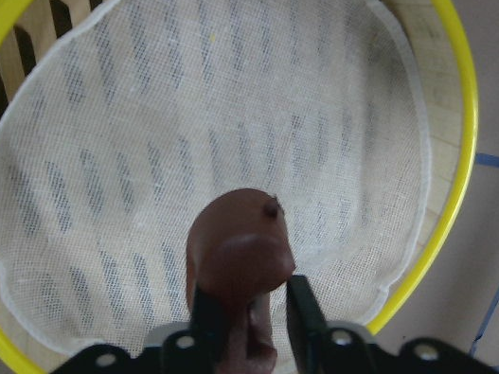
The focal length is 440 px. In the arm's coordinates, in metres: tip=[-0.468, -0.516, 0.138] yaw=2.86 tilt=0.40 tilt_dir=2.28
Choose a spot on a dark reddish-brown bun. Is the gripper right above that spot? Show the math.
Dark reddish-brown bun: at (239, 251)
Spot straight below the gripper: (251, 305)
Error right in the picture ≈ -0.012 m
Error up in the picture ≈ 0.036 m
Picture right, in the arm's axes = (cos(yaw), sin(yaw)) = (cos(2.86), sin(2.86)) = (-0.961, 0.278)
Picture up, in the arm's axes = (-sin(yaw), cos(yaw)) = (-0.278, -0.961)
Move = error right × picture right + error up × picture up = -0.012 × (-0.961, 0.278) + 0.036 × (-0.278, -0.961) = (0.002, -0.038) m
New position = tip + move = (-0.468, -0.516) + (0.002, -0.038) = (-0.466, -0.554) m
Distance to move = √(0.002² + (-0.038)²) = 0.038 m
Lined up (within 0.02 m)? 0.038 ≥ 0.02, so no
